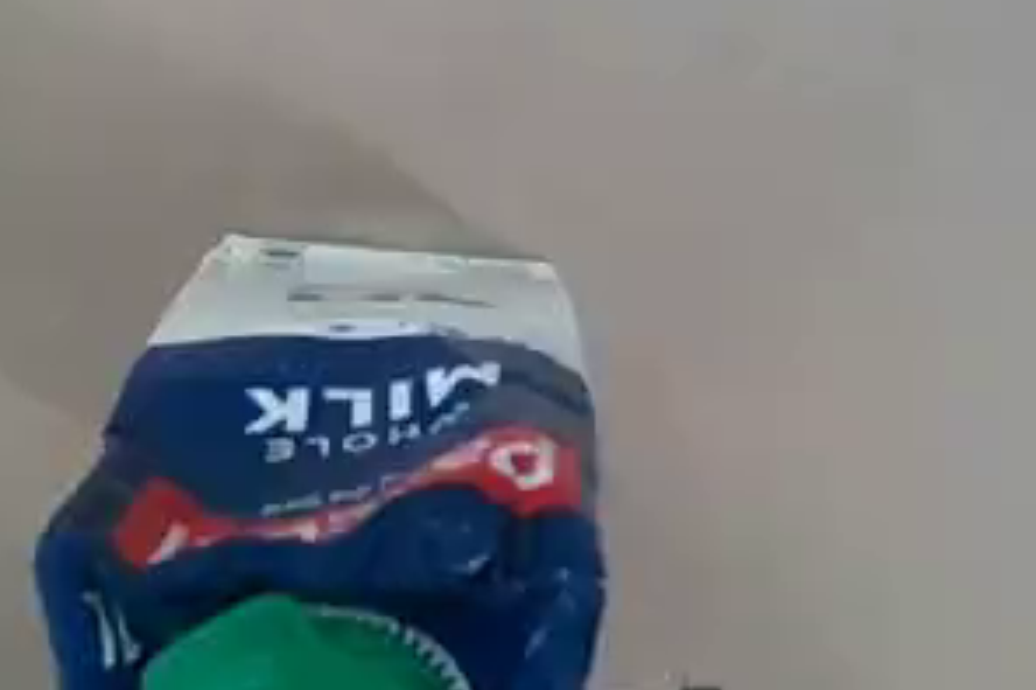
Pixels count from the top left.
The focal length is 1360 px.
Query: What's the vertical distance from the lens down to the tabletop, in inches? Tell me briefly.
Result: The camera is at 12.1 in.
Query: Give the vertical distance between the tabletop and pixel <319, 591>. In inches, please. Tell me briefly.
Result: It's 7.0 in up.
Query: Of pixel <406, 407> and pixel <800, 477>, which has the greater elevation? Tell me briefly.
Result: Pixel <406, 407> is higher.
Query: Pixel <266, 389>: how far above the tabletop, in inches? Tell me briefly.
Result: Its height is 5.0 in.
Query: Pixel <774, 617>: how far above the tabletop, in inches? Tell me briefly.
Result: Its height is 0.0 in.
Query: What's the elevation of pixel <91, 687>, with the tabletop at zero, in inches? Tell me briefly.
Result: It's 7.2 in up.
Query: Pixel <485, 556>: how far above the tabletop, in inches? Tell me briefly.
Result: Its height is 7.0 in.
